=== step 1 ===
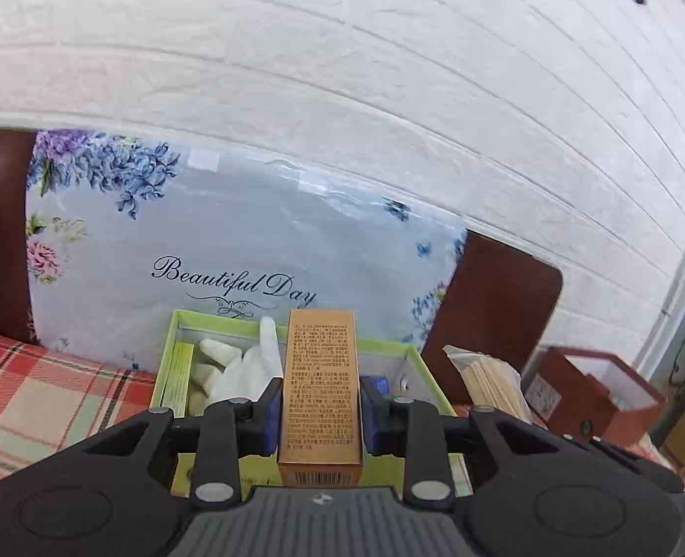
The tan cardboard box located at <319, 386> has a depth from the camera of 0.134 m.
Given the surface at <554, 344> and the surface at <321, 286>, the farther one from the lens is the surface at <554, 344>.
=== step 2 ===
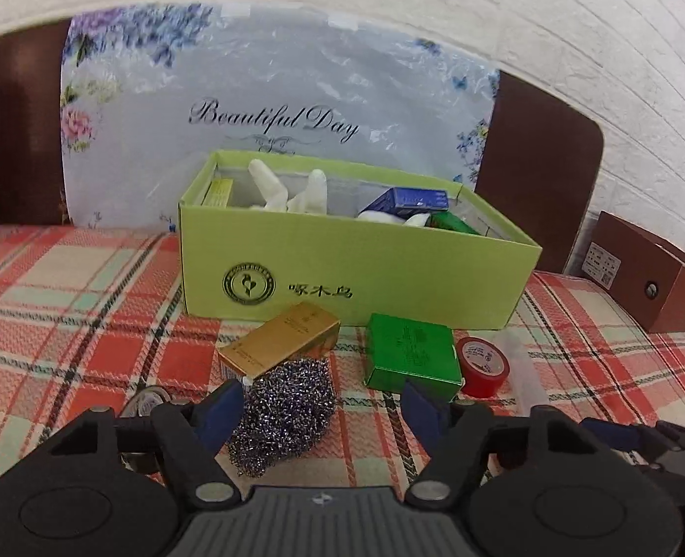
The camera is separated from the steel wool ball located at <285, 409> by 0.157 m.
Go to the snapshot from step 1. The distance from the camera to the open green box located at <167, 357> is 0.287 m.
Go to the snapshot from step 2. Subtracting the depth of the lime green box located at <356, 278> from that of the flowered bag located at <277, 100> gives 0.076 m.
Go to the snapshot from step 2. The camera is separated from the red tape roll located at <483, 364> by 0.244 m.
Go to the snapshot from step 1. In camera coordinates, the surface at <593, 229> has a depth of 0.478 m.
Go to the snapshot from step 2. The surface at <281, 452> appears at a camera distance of 0.149 m.
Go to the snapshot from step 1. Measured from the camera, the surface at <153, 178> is 0.299 m away.
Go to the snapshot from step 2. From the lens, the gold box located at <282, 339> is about 0.216 m away.
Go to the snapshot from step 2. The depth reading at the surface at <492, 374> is 0.236 m.
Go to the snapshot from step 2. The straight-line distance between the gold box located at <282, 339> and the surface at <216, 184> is 0.170 m.
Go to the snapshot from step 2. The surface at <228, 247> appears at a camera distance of 0.225 m.
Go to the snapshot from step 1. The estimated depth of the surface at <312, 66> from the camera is 0.315 m.
